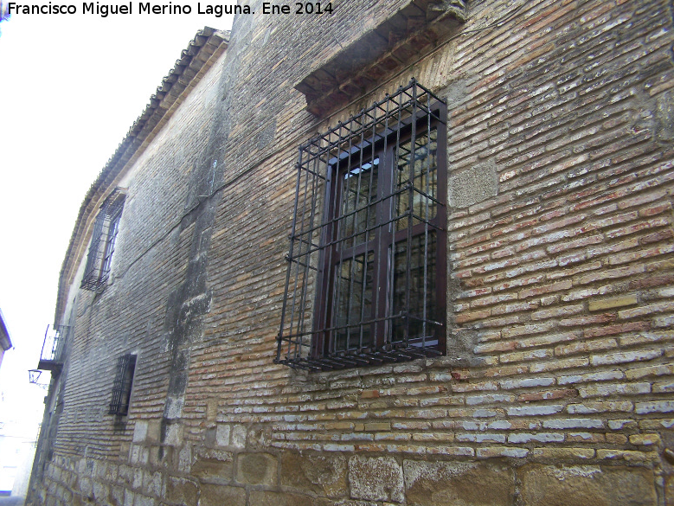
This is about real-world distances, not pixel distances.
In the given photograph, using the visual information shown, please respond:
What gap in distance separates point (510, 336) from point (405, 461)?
788 mm

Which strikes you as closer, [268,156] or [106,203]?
[268,156]

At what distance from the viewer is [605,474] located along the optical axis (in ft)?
6.18

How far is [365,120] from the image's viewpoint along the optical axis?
3529mm

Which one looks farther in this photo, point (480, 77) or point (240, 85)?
point (240, 85)

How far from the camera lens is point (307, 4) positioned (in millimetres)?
5023

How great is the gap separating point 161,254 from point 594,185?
4985 millimetres

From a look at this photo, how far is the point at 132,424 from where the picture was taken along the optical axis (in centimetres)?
533

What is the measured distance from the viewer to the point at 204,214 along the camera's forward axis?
17.4ft

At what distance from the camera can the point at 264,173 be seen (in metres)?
4.61

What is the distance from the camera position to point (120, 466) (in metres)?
5.43

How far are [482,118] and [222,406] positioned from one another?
8.80 feet

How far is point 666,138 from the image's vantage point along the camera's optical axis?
82.6 inches

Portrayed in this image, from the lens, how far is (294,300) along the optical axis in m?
3.44

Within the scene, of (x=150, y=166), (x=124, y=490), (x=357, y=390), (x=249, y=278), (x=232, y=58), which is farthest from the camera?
(x=150, y=166)

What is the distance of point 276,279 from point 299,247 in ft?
1.82

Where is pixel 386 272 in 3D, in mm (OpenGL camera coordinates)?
(290, -117, -3125)

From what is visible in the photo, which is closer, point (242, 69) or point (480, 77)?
point (480, 77)

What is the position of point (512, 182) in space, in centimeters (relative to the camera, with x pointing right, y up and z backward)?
(85, 34, -258)

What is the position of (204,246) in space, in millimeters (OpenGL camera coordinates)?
(-1255, 57, -5046)

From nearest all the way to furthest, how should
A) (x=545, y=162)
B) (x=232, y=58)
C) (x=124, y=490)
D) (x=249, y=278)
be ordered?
(x=545, y=162) < (x=249, y=278) < (x=124, y=490) < (x=232, y=58)

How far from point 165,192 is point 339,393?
15.3 feet

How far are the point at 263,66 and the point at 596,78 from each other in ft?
12.2
